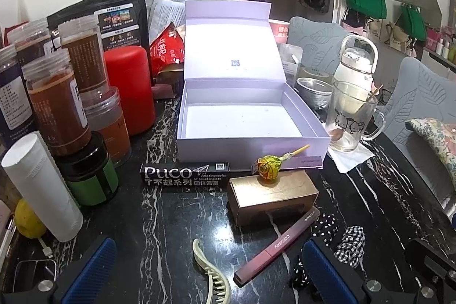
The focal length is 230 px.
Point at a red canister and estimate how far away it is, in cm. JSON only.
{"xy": [127, 64], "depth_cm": 30.9}
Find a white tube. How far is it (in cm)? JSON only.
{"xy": [27, 164], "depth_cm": 16.0}
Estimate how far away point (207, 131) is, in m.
0.390
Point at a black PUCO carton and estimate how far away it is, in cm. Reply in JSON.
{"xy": [153, 174], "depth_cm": 28.9}
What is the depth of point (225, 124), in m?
0.408
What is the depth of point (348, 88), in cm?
33.0
